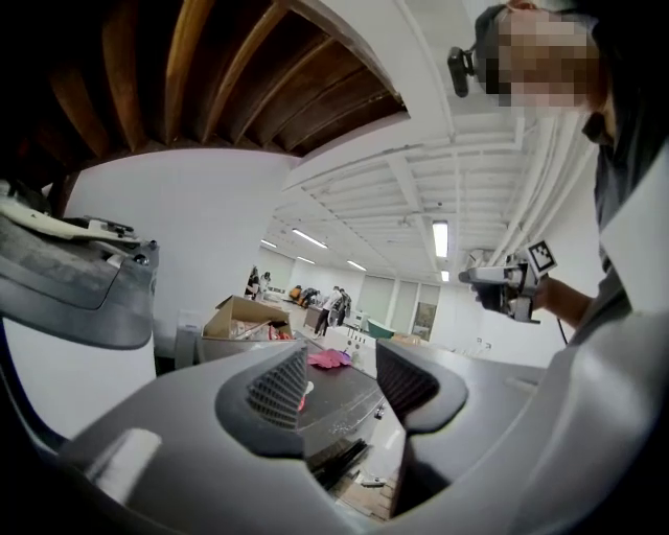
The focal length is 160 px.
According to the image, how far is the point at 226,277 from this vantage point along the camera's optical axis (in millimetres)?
1238

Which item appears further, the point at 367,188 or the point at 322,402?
the point at 367,188

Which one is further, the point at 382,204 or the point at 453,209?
the point at 382,204

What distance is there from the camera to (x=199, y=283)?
1.05 metres

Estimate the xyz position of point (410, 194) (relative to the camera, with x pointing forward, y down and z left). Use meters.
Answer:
(1.609, -0.806, -0.827)

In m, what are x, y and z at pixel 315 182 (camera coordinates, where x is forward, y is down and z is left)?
(2.150, -1.230, 0.326)

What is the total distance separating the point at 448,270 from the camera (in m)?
3.72

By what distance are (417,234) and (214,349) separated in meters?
3.10

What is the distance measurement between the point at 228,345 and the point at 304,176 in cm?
184.0

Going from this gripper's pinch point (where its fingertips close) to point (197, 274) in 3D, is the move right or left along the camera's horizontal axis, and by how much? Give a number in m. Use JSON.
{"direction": "left", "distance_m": 1.141}

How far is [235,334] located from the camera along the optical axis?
83.0cm

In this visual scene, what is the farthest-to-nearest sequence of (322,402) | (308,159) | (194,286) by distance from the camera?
(308,159), (194,286), (322,402)

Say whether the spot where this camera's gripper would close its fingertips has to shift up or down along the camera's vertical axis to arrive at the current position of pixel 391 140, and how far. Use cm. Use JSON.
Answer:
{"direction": "up", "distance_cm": 102.3}

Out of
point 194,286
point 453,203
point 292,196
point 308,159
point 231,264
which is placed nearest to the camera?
point 194,286

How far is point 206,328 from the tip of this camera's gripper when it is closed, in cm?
130.0

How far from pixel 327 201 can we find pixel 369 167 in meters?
1.10

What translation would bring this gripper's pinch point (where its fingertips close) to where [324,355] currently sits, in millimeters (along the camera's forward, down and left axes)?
(520, 340, 63)

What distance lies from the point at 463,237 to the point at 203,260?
139.57 inches

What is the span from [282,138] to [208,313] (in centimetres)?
175.8

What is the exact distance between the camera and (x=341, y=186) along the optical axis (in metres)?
2.11

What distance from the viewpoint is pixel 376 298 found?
5340 millimetres

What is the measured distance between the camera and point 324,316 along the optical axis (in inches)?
150.46

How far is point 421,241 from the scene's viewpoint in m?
2.92

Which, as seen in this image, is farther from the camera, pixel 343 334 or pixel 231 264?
pixel 343 334

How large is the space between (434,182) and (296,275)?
5.34 meters

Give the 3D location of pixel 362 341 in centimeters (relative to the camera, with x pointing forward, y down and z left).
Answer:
(298.2, 152.9, -50.2)

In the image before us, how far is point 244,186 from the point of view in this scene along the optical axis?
1210mm
